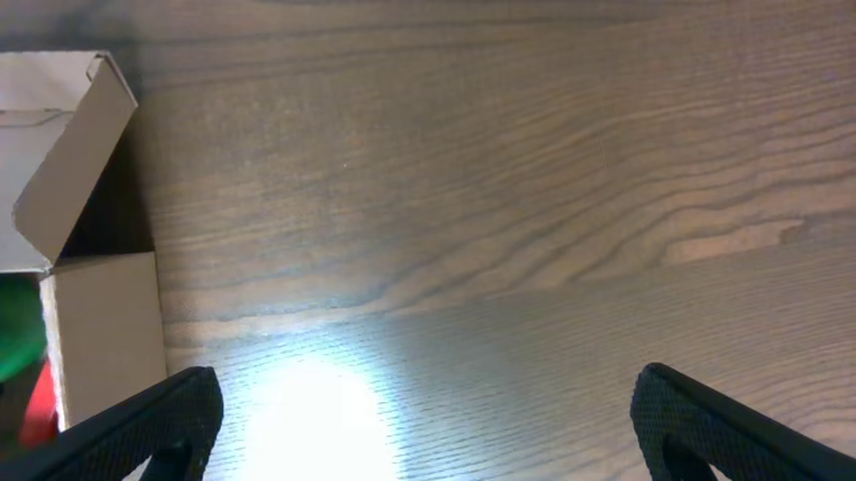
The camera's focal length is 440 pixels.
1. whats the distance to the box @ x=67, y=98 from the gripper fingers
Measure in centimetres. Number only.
35
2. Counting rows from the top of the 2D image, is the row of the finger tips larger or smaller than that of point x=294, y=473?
smaller
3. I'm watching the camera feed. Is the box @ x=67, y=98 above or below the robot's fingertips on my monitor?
above
